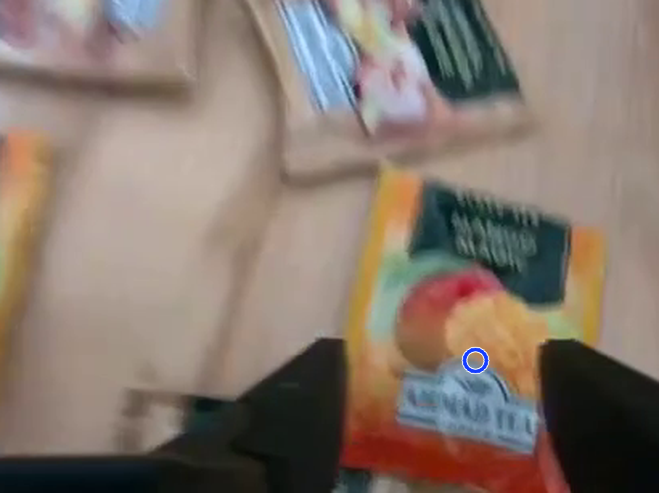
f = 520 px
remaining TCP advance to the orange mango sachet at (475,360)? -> about 0.012 metres
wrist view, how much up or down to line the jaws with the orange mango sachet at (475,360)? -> 0.010 metres down
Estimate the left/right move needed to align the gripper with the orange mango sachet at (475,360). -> 0.009 metres right
